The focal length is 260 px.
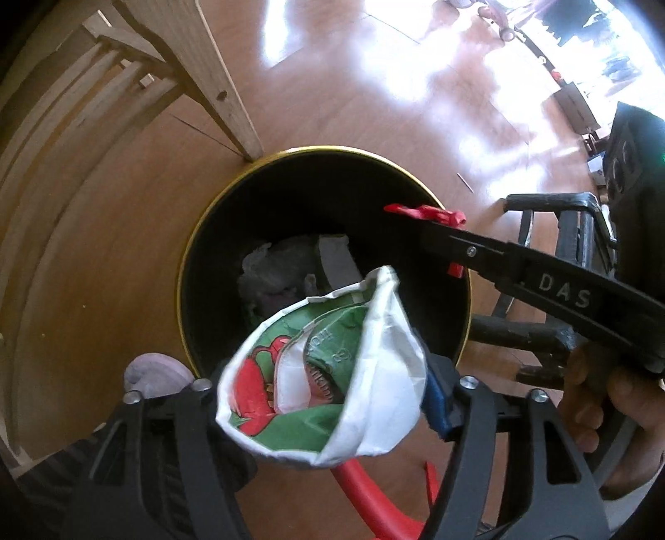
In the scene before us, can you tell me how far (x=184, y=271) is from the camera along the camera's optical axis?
0.161 m

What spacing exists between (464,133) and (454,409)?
2.670 ft

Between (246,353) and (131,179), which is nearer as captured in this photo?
(246,353)

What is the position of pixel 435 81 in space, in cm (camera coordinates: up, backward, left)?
(62.8, -63.1, -34.1)

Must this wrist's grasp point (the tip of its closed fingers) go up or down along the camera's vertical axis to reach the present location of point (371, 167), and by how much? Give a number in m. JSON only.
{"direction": "up", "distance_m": 0.125}

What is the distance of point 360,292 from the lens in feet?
0.340

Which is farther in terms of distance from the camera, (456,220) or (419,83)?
(419,83)

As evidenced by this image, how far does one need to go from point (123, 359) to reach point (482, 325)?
0.750m

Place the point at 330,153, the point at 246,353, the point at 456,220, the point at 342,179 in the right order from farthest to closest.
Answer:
the point at 342,179, the point at 330,153, the point at 456,220, the point at 246,353

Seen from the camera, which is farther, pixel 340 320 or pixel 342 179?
pixel 342 179

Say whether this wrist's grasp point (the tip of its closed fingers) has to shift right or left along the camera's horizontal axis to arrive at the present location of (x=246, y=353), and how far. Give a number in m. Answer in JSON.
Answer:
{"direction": "left", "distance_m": 0.033}

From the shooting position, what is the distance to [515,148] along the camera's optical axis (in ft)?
2.345

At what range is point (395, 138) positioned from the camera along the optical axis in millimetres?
548

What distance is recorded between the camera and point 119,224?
0.365 metres

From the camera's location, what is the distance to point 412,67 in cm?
61.1

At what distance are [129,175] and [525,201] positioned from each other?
1001 millimetres

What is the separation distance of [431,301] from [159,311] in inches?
17.40

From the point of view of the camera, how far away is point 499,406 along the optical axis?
6.4cm

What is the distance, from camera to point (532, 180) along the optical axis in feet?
2.376

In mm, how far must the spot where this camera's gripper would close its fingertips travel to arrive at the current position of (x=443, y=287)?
159

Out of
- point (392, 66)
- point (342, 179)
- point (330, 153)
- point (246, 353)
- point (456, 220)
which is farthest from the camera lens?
point (392, 66)

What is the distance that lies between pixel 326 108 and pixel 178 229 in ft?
1.356

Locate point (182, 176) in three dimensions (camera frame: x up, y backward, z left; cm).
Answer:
(18.0, -40.8, 29.2)

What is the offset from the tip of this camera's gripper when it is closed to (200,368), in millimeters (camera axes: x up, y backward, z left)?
(-38, -30, 97)

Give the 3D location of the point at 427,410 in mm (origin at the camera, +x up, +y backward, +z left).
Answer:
(-48, -74, -32)

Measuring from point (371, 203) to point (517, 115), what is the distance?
1.149m

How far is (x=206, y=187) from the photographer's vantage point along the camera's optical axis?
1.382 ft
